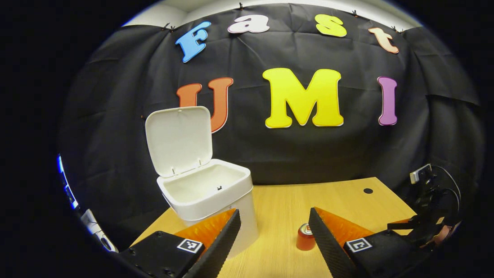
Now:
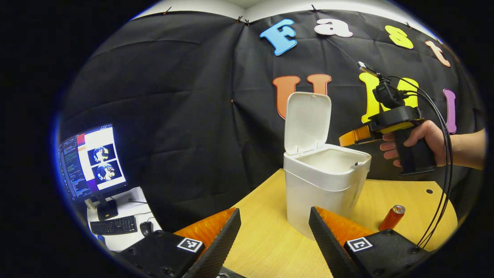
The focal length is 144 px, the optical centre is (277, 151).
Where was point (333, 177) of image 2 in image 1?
[184, 207]
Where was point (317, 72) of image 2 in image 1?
[220, 75]
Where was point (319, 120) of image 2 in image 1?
[195, 135]
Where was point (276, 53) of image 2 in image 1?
[184, 60]
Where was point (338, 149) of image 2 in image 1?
[223, 165]
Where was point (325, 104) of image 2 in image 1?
[202, 116]
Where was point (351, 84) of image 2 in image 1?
[254, 85]
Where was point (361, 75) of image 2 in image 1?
[264, 73]
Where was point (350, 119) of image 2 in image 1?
[252, 124]
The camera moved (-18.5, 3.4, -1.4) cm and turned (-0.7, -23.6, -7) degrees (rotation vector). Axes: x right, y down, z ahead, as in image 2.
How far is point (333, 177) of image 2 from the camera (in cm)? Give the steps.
Same point in image 1: (184, 207)
Lens distortion: too large to triangulate
Depth ≈ 24.7 cm
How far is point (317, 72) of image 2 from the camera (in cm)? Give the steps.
Same point in image 1: (220, 75)
Lens distortion: too large to triangulate
Depth ≈ 60.9 cm
